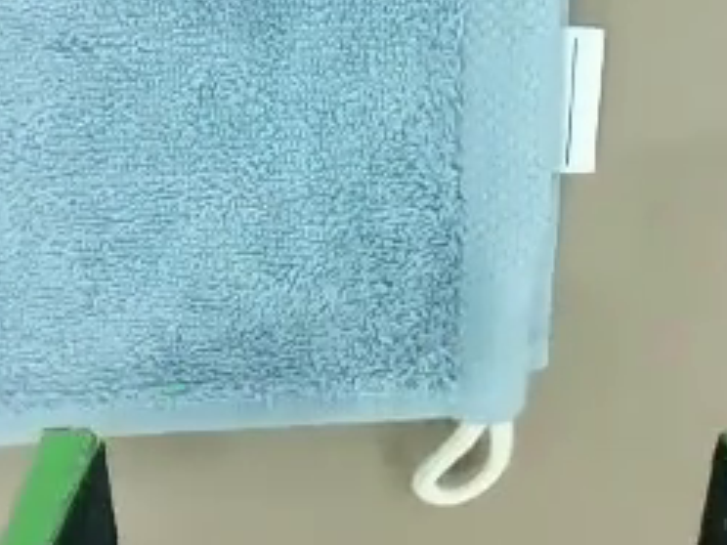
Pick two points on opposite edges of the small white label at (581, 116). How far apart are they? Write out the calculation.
Physical size ≈ 3.1 cm
Opposite edges: (579, 174), (585, 28)
Size in the image = √((585 - 579)² + (174 - 28)²) = 146 px
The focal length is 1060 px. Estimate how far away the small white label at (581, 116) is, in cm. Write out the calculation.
Depth = focal length · physical size / size in the image = 1060 · 3.1 / 146 = 22.5 cm
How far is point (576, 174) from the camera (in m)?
0.219
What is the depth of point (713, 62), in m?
0.215
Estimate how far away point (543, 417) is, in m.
0.240
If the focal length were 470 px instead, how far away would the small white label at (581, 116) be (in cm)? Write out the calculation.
Depth = focal length · physical size / size in the image = 470 · 3.1 / 146 = 10.0 cm
